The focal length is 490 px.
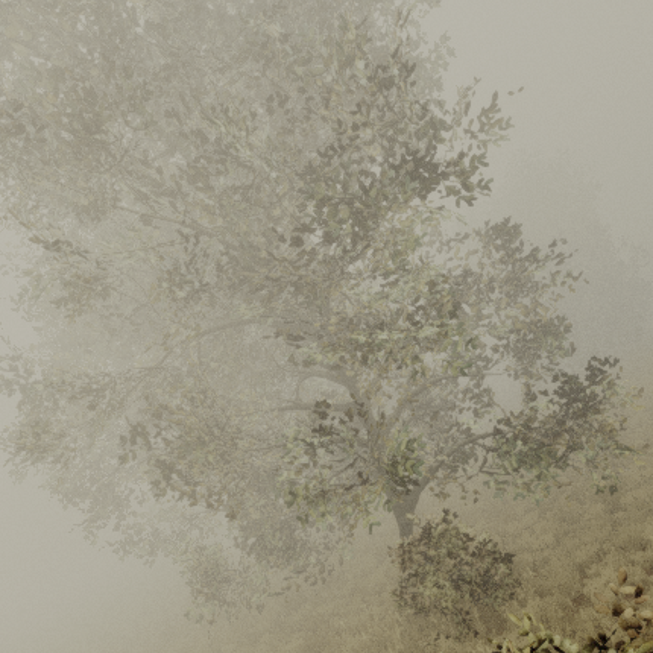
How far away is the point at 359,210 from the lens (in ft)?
25.8

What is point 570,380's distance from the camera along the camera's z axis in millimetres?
10338

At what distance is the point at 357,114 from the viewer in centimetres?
723

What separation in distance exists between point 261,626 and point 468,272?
41.0 feet

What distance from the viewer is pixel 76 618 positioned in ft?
112

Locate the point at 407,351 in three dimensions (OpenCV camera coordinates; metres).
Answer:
(1.25, 0.41, 7.32)

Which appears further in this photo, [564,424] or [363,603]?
[363,603]

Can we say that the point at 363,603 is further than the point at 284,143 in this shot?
Yes

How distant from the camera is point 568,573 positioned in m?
9.13

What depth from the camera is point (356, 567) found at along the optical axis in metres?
15.9

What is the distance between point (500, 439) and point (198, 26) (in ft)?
35.3

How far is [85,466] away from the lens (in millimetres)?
17210

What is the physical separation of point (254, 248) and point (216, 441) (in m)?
4.06

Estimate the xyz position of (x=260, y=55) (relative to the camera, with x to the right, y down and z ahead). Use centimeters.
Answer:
(-113, -478, 960)

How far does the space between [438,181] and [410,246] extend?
1268mm

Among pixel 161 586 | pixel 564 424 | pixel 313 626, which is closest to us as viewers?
pixel 564 424

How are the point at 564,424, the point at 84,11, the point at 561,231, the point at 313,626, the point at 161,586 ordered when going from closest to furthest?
the point at 84,11 < the point at 564,424 < the point at 313,626 < the point at 161,586 < the point at 561,231

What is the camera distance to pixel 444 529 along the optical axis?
384 inches

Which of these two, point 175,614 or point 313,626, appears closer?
point 313,626
